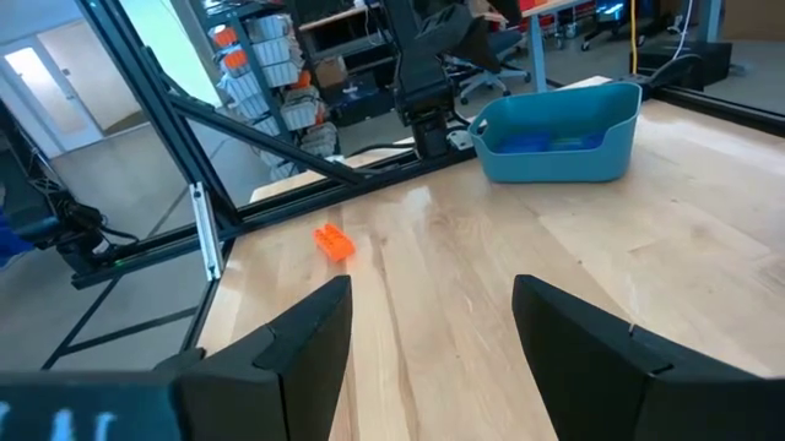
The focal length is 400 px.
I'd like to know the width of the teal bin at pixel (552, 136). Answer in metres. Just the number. 0.179
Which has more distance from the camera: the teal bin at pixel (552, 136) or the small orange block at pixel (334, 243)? teal bin
